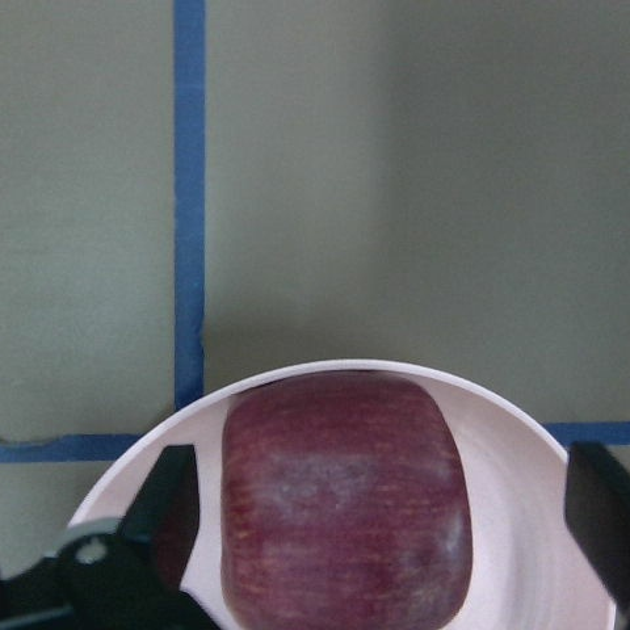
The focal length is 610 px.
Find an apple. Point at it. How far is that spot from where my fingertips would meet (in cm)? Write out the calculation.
Where the fingertips would meet: pixel (380, 461), depth ≈ 15.9 cm
Apple: pixel (347, 519), depth ≈ 14.5 cm
Ahead = object depth − fingertip depth = 14.5 − 15.9 = -1.4 cm
Right of the fingertips ≈ -0.9 cm
Down from the fingertips ≈ 1.0 cm
Distance = √(ahead² + right² + down²) = √((-1.4)² + (-0.9)² + 1.0²) = 1.9 cm
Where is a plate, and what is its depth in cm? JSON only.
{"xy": [533, 580], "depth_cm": 23.6}
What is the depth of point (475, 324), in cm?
22.4
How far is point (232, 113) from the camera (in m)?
0.199
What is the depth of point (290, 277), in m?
0.211
